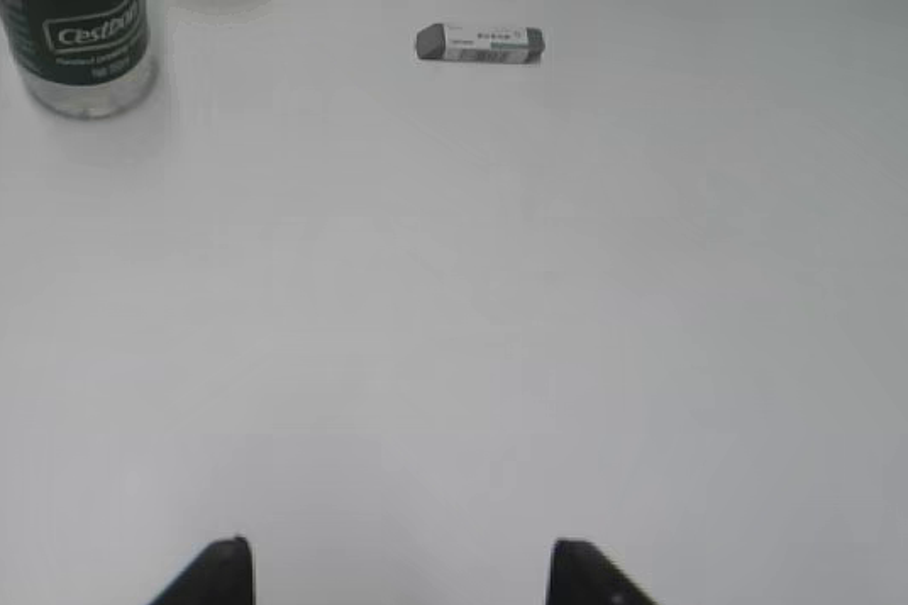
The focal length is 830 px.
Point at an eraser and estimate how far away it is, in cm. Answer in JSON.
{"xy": [481, 41], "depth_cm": 42.4}
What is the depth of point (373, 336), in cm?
36.7
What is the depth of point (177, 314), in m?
0.355
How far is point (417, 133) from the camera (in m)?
0.410
